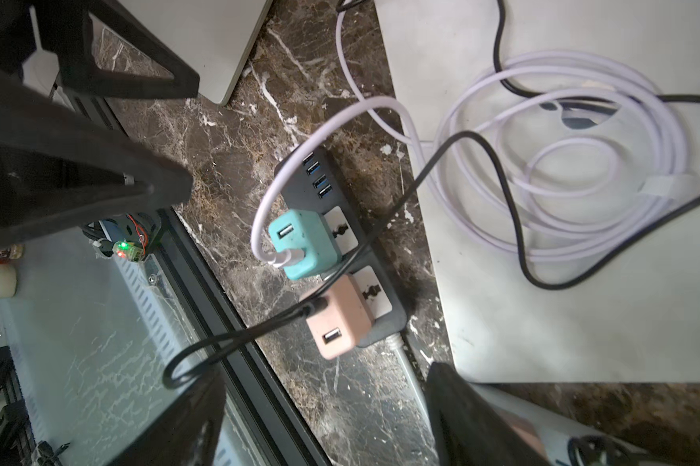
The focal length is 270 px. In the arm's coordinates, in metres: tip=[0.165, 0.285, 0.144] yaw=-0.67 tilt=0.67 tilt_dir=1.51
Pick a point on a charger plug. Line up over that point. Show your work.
Charger plug: at (340, 324)
Going straight down, the gripper lands at: (388, 315)
Gap right in the picture ≈ -0.020 m
Gap up in the picture ≈ 0.001 m
Picture right, in the arm's axes = (cos(yaw), sin(yaw)) = (cos(-0.67), sin(-0.67)) = (0.784, -0.621)
Picture up, in the arm's axes = (-sin(yaw), cos(yaw)) = (0.621, 0.784)
Move = gap right × picture right + gap up × picture up = -0.020 × (0.784, -0.621) + 0.001 × (0.621, 0.784) = (-0.015, 0.013) m
Target = tip + move = (0.165, 0.285) + (-0.015, 0.013) = (0.150, 0.298) m
Distance to move = √((-0.015)² + 0.013²) = 0.01985 m
Lined up before moving (within 0.02 m)? 0.01985 < 0.02, so yes
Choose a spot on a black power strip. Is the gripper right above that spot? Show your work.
Black power strip: at (316, 191)
Going straight down, the gripper lands at: (388, 315)
Gap right in the picture ≈ -0.056 m
Gap up in the picture ≈ 0.086 m
Picture right, in the arm's axes = (cos(yaw), sin(yaw)) = (cos(-0.67), sin(-0.67)) = (0.784, -0.621)
Picture up, in the arm's axes = (-sin(yaw), cos(yaw)) = (0.621, 0.784)
Move = gap right × picture right + gap up × picture up = -0.056 × (0.784, -0.621) + 0.086 × (0.621, 0.784) = (0.010, 0.102) m
Target = tip + move = (0.165, 0.285) + (0.010, 0.102) = (0.175, 0.387) m
Distance to move = √(0.010² + 0.102²) = 0.102 m
Lined up (within 0.02 m)? 0.102 ≥ 0.02, so no
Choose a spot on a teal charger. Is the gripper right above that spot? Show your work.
Teal charger: at (300, 229)
Going straight down, the gripper lands at: (388, 315)
Gap right in the picture ≈ -0.046 m
Gap up in the picture ≈ 0.055 m
Picture right, in the arm's axes = (cos(yaw), sin(yaw)) = (cos(-0.67), sin(-0.67)) = (0.784, -0.621)
Picture up, in the arm's axes = (-sin(yaw), cos(yaw)) = (0.621, 0.784)
Move = gap right × picture right + gap up × picture up = -0.046 × (0.784, -0.621) + 0.055 × (0.621, 0.784) = (-0.002, 0.072) m
Target = tip + move = (0.165, 0.285) + (-0.002, 0.072) = (0.163, 0.357) m
Distance to move = √((-0.002)² + 0.072²) = 0.072 m
Lined up (within 0.02 m)? 0.072 ≥ 0.02, so no
